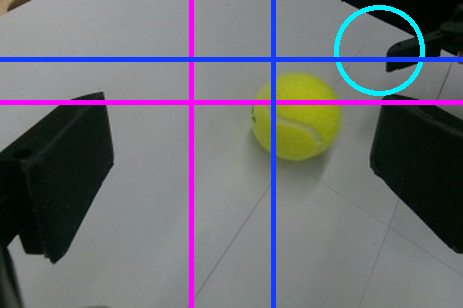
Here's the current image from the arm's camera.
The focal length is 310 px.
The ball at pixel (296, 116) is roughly 2.4 inches across.
